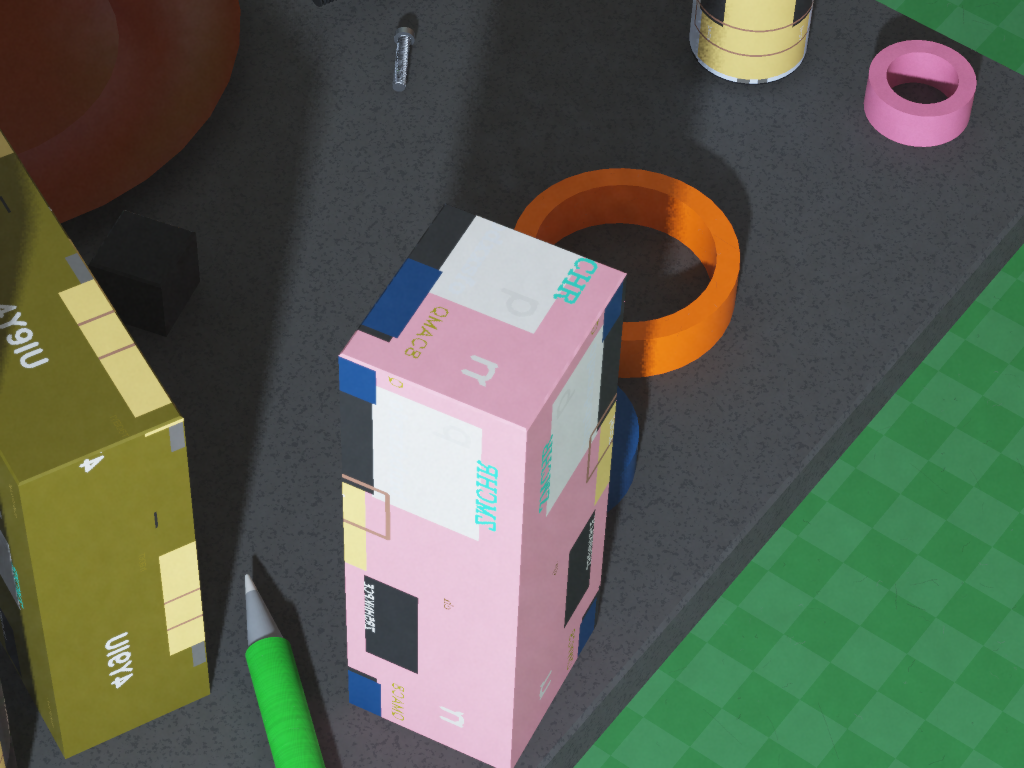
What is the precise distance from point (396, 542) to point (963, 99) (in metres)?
0.407

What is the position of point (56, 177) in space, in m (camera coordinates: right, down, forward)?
(-0.194, -0.088, 1.260)

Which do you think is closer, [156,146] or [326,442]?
[326,442]

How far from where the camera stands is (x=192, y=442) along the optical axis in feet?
3.893

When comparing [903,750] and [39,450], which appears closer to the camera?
[39,450]

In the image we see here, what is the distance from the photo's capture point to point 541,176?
1.283m

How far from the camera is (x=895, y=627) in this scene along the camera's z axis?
226.2cm

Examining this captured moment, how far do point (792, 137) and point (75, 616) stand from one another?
0.432 metres

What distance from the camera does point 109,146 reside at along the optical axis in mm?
1273

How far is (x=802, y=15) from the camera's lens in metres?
1.295

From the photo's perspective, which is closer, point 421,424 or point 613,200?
point 421,424

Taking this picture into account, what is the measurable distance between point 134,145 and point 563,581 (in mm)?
330

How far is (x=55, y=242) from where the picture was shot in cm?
102.7

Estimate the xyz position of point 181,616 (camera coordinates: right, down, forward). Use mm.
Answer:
(-119, 84, 1064)

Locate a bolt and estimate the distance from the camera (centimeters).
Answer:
(402, 56), 131.7 centimeters

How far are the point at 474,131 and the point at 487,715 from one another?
0.326m

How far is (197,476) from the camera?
3.858 ft

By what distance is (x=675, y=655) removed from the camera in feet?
7.352
